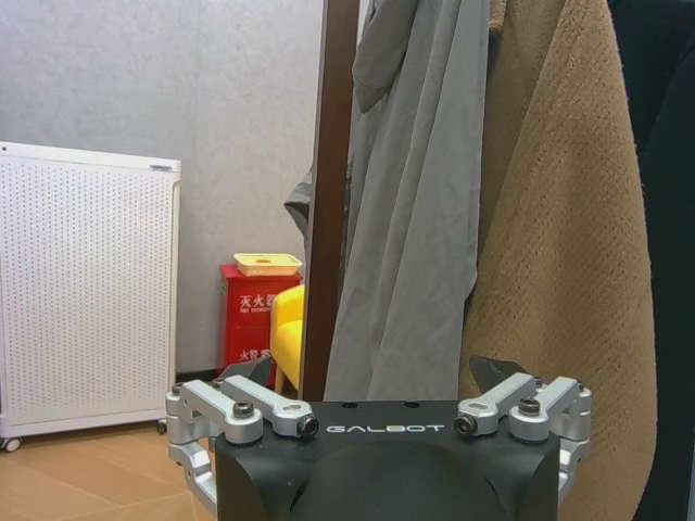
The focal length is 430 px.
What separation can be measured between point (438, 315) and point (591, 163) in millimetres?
152

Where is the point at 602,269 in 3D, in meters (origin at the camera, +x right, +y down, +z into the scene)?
(0.177, 0.002, 0.297)

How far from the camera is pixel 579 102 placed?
0.985 feet

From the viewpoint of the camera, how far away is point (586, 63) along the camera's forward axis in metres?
0.30

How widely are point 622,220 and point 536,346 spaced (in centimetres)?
10.6

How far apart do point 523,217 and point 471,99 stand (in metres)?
0.09

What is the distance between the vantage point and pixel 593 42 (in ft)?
0.98

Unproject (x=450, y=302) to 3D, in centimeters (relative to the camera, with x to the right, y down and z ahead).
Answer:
(7.2, 2.6, 30.4)

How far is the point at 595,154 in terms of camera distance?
297 mm

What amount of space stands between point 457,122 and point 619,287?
0.527ft

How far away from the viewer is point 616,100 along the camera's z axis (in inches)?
11.55

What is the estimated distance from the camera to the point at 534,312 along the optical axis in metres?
0.31

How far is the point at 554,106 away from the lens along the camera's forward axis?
30.7 centimetres

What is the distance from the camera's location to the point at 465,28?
0.982 ft
